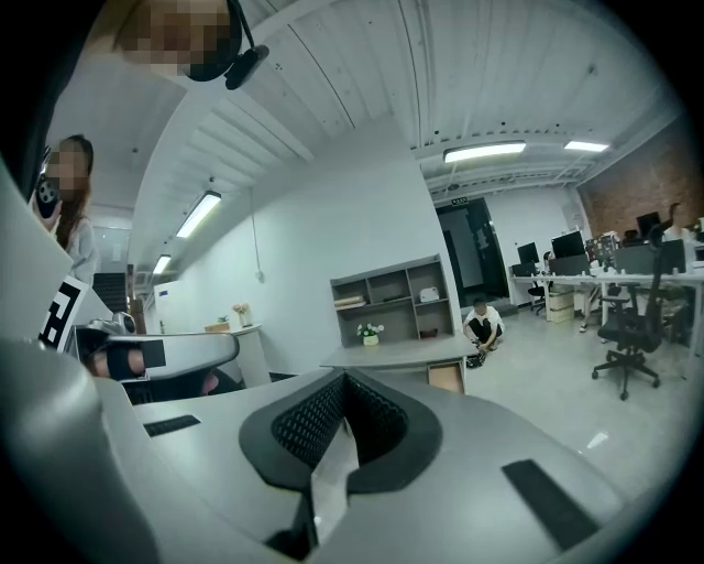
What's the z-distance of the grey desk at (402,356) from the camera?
0.97 m.

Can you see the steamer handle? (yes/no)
No.

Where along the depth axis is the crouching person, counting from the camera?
1.81 m.

